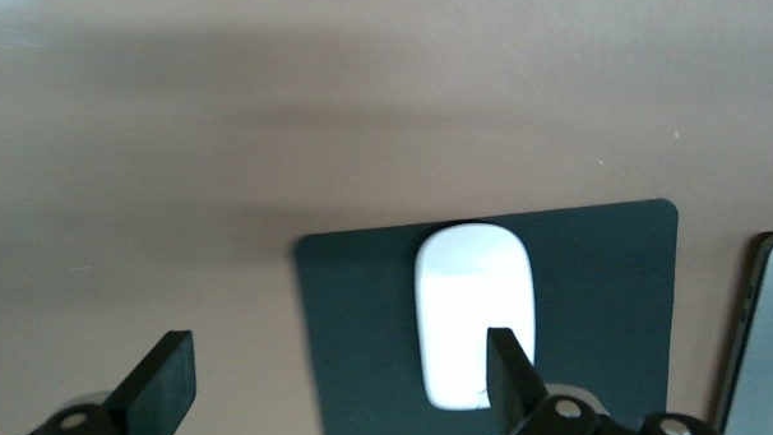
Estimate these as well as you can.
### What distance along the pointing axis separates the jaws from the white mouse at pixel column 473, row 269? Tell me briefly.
The white mouse is 8.8 cm ahead.

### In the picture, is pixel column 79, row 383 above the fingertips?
No.

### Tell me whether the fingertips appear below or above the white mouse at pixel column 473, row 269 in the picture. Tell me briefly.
The fingertips appear below the white mouse at pixel column 473, row 269 in the picture.

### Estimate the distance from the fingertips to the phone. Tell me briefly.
26.9 cm from the fingertips.

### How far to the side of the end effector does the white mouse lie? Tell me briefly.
Roughly 6.1 cm right.

